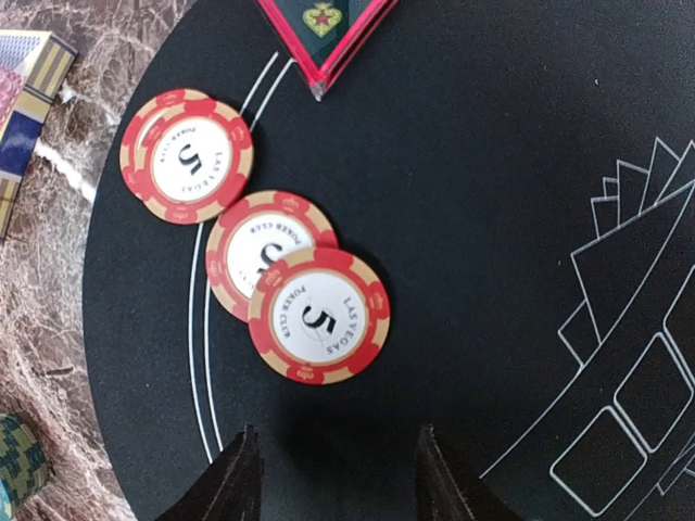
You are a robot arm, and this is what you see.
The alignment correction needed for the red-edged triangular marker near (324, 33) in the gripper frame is 0.2 inches left and 4.3 inches up.
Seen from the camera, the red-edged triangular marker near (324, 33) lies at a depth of 4.1 inches.
